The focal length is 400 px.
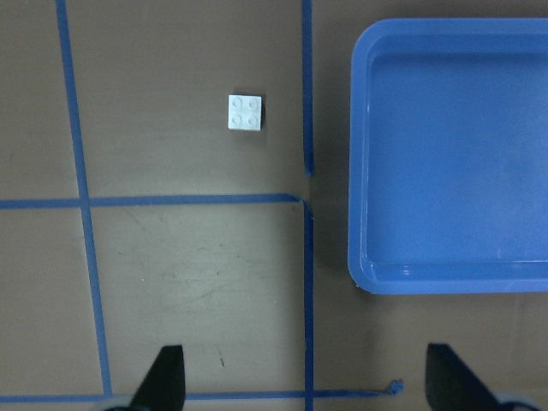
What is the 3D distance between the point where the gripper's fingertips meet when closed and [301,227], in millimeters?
278

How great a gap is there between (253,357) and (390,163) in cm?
27.2

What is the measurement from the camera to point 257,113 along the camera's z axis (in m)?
0.396

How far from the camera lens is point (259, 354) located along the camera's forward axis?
466 mm

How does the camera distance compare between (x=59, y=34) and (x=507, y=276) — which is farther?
(x=507, y=276)

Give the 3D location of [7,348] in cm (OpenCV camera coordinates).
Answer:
(-31.5, 16.5, 46.2)

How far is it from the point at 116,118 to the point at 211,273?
19.4 cm

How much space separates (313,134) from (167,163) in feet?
0.516

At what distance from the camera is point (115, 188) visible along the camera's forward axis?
1.397ft

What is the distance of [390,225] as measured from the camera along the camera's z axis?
0.433m

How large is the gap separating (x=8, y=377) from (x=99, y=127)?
322mm

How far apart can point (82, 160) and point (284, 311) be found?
0.902 feet

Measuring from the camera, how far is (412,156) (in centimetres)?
41.9

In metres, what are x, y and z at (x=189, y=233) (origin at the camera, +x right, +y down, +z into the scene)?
(-0.095, 0.029, 0.436)

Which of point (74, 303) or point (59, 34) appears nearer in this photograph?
point (59, 34)

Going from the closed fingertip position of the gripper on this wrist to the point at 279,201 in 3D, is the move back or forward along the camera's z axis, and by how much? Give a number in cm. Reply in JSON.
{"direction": "forward", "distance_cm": 26.9}

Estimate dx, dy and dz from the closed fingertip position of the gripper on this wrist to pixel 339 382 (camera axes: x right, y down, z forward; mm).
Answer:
(63, 152, 313)

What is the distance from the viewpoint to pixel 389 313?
456 millimetres

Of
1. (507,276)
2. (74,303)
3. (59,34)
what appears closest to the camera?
(59,34)

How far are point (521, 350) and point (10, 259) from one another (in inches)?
23.44

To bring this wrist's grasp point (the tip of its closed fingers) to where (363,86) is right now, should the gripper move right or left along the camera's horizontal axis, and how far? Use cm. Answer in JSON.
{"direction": "right", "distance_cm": 7.0}

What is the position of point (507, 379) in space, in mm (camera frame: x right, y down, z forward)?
(277, 207, 474)

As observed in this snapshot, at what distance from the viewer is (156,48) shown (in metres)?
0.398

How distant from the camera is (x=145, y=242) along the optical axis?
17.25 inches

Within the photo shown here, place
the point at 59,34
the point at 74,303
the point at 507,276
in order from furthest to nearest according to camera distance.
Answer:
the point at 74,303 → the point at 507,276 → the point at 59,34

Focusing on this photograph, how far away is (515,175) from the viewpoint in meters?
0.423
